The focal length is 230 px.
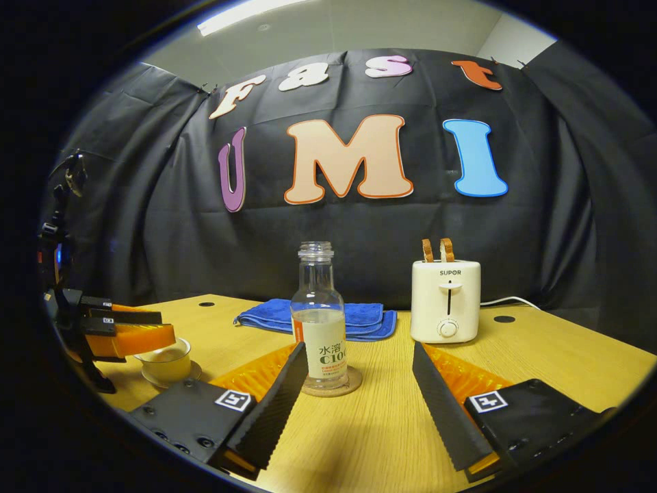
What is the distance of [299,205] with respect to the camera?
66.1 cm

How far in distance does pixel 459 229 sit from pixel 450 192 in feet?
0.382

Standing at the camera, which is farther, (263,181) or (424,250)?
(263,181)

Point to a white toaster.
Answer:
(445, 300)

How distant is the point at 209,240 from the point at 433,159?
866 mm

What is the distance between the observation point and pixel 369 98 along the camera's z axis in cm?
57.9

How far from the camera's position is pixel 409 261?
1.826 feet

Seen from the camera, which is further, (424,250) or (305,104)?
(305,104)

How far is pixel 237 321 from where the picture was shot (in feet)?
1.582

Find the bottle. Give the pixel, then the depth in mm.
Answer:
(319,322), 214 mm

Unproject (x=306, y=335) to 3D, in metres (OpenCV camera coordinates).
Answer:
(-0.026, 0.105, 0.214)

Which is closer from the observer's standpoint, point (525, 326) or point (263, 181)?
point (525, 326)

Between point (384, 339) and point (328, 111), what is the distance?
2.567 ft

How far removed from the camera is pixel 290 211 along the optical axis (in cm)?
67.2

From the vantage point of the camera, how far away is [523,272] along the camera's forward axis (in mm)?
433

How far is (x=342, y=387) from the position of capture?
222mm

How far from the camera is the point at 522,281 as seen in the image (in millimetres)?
434

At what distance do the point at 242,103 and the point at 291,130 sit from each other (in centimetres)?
43.9

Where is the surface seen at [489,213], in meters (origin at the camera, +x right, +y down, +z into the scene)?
(0.431, -0.108, 0.472)

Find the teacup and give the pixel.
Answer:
[165, 363]
